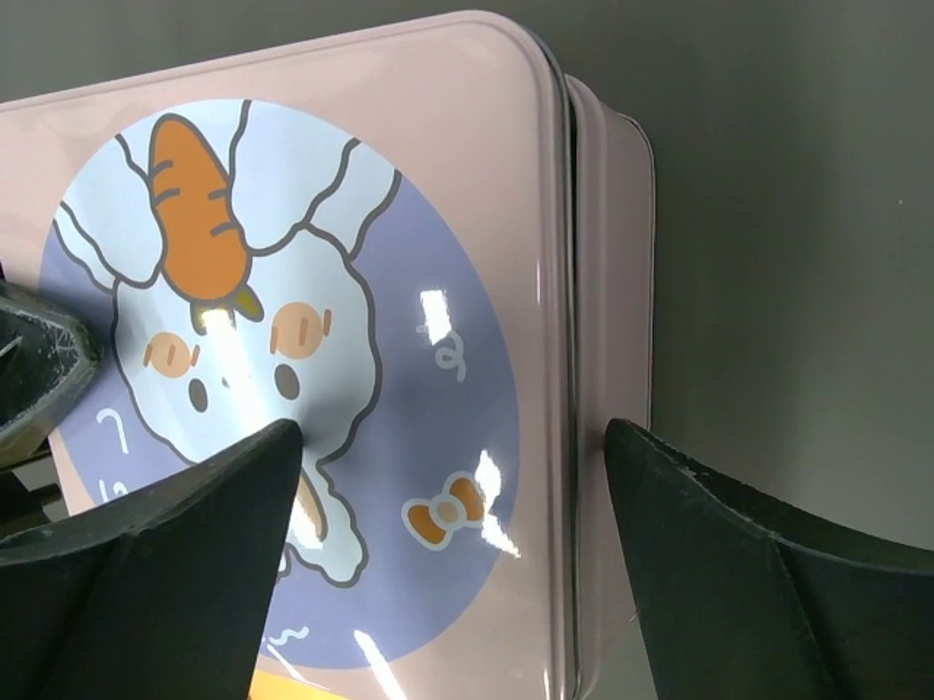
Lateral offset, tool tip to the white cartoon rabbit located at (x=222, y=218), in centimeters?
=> 6 cm to the left
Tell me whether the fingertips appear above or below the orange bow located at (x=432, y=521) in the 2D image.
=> above
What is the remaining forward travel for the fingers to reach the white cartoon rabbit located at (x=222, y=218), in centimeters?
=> 4 cm
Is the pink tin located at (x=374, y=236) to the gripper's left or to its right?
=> left
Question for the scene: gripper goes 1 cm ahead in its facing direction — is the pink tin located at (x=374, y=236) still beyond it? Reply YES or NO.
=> YES
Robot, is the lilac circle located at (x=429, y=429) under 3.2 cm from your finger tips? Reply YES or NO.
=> YES
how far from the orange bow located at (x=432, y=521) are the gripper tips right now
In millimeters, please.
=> 24 mm
